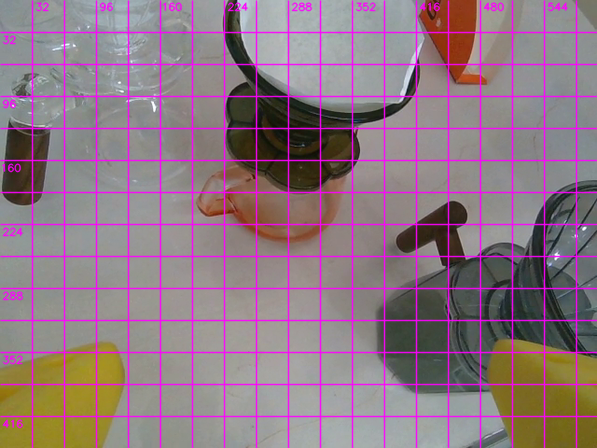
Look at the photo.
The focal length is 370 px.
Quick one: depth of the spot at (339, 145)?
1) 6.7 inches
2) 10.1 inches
2
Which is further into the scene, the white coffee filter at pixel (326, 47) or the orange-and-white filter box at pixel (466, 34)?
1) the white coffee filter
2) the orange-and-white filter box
2
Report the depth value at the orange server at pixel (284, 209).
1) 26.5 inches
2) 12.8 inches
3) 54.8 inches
2
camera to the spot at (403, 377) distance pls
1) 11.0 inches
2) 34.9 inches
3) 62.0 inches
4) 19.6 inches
1
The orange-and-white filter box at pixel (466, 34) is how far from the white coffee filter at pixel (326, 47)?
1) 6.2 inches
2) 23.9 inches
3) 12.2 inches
3
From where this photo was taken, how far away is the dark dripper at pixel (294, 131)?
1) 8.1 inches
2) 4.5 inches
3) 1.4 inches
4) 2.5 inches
1
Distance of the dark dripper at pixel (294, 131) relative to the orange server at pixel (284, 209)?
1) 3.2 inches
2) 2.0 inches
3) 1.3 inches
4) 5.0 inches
4
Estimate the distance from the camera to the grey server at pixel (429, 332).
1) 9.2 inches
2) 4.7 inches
1
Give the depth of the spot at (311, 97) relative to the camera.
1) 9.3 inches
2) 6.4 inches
2
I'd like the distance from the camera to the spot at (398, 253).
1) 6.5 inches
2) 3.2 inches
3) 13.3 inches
3
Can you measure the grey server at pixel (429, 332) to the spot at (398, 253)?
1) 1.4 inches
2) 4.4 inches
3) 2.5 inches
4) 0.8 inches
2
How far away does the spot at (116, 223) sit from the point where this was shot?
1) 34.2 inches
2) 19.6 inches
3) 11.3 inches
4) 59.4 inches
3
